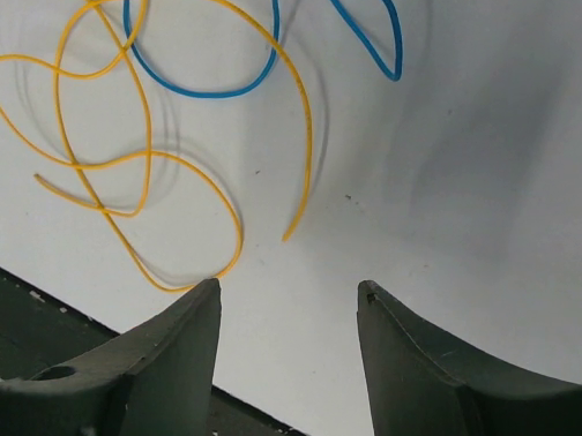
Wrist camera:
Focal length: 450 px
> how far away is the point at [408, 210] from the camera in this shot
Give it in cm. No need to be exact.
16 cm
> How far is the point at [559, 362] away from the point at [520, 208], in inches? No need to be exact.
2 in
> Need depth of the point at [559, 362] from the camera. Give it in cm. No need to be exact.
16 cm
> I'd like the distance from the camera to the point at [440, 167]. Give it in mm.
151 mm
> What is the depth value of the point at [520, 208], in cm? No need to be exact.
14 cm
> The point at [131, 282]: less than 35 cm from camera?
yes
